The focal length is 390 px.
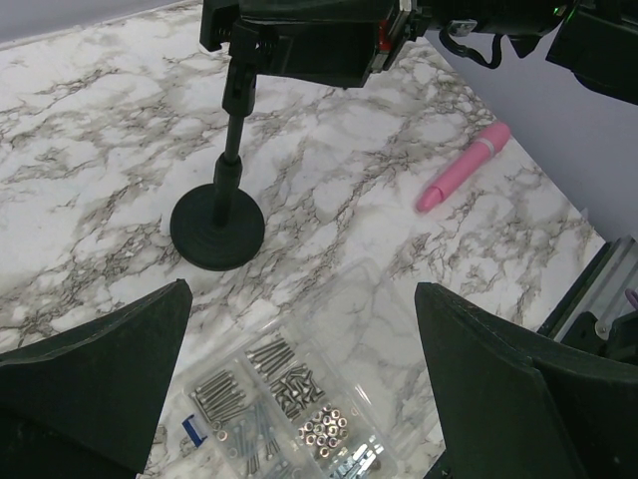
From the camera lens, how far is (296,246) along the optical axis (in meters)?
0.494

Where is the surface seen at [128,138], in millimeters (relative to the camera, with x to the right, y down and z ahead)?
(-238, -130, 477)

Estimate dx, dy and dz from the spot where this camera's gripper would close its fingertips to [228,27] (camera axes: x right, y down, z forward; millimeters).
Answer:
(-45, -139, 65)

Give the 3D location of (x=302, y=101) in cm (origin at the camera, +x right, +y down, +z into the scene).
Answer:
(-2.9, -21.4, 58.4)

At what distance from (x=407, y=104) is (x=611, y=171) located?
14.39 inches

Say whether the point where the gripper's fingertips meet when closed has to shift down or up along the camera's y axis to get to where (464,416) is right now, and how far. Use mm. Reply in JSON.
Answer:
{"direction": "down", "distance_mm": 27}

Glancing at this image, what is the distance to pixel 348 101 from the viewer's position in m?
0.613

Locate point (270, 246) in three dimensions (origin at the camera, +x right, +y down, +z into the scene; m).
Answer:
(-0.063, 0.003, 0.483)

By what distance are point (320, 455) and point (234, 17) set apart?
0.401 metres

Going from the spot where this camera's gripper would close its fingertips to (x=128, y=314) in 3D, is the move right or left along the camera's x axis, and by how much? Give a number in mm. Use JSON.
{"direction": "left", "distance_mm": 47}

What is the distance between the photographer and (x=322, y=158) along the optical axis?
55.6 cm

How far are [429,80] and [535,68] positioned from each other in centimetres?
17.3

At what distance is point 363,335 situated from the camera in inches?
18.82

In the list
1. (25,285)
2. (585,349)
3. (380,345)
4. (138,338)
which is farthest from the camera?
(585,349)

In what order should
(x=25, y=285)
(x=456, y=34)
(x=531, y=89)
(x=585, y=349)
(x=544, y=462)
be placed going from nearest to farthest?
(x=544, y=462)
(x=456, y=34)
(x=25, y=285)
(x=585, y=349)
(x=531, y=89)

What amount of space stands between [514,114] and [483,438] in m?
0.756

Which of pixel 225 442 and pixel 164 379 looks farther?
pixel 225 442

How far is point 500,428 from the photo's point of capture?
0.083m

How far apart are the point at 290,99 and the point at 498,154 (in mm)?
373

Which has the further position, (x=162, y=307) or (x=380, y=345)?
(x=380, y=345)

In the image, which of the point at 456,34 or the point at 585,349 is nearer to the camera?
the point at 456,34

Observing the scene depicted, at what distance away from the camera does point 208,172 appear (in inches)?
19.46

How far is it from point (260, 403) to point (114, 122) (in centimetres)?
37.9

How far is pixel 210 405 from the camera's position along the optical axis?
0.396m

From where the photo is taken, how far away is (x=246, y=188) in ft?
1.648

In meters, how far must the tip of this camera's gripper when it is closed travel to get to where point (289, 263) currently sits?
0.336

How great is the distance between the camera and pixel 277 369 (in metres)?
0.429
